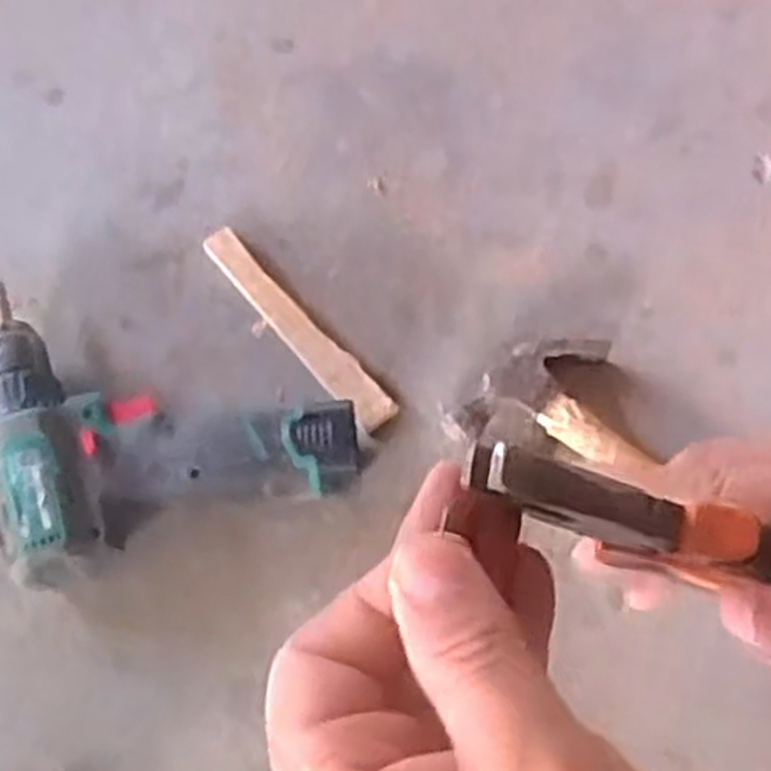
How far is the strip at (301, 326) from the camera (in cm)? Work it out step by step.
Edges: (210, 235), (386, 423)
Real span: about 15.8 cm
Span in the image = sqrt((386 - 210)^2 + (423 - 235)^2) = 258 px
Focal length: about 1000 px
Depth = focal length * real span / span in the image = 1000 * 15.8 / 258 = 61.2 cm
